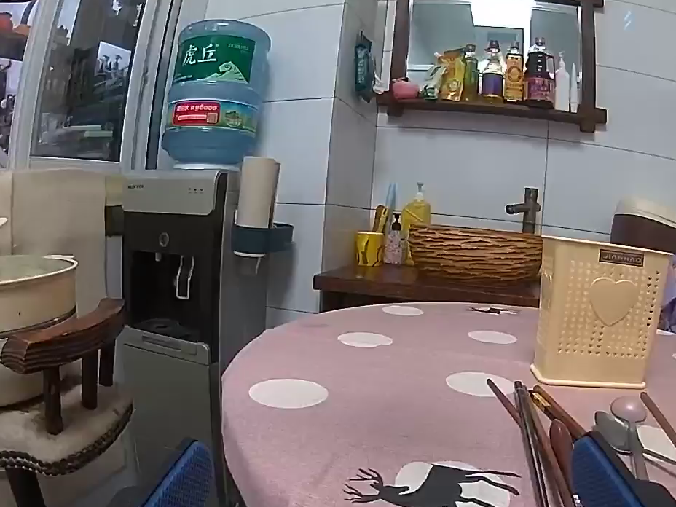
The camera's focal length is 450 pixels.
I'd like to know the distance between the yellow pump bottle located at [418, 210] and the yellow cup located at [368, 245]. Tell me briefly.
0.214 metres

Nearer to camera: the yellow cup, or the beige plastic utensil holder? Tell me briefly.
the beige plastic utensil holder

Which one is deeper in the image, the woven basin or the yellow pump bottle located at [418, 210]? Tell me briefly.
The farther one is the yellow pump bottle.

